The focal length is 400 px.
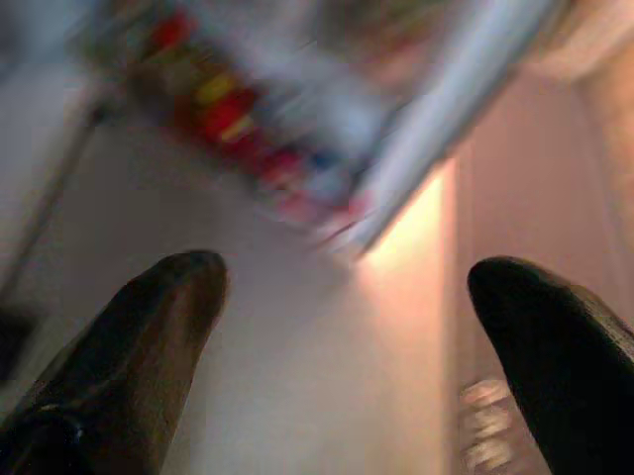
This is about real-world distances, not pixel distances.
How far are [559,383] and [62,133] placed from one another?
3.166ft

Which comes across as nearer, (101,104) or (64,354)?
(64,354)

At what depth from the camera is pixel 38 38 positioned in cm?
81.7

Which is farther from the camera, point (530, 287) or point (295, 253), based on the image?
point (295, 253)

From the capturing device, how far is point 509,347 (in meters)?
0.087

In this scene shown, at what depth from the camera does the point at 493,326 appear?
0.304ft

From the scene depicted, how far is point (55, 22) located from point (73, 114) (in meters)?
0.179

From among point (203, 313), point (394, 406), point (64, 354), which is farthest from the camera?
point (394, 406)

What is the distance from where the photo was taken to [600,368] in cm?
6.3

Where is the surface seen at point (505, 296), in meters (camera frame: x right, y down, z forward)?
(0.042, 0.014, 0.087)

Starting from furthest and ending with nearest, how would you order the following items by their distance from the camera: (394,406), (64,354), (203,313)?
(394,406)
(203,313)
(64,354)

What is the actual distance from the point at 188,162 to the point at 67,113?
26.1 centimetres

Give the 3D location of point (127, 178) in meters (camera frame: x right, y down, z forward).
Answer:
(-0.406, -0.117, 0.842)

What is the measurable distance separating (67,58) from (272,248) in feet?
1.934

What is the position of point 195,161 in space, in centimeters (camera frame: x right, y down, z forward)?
(-27.2, -16.0, 88.5)

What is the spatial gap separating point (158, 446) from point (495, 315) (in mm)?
75

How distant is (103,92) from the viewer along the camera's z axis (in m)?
0.874

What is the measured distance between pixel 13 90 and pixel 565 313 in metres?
1.034

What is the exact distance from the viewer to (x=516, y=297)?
8.4 cm

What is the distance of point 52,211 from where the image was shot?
2.598 ft

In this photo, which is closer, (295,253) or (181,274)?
(181,274)

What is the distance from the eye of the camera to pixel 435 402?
30.68 inches

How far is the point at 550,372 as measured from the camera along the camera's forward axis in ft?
0.241
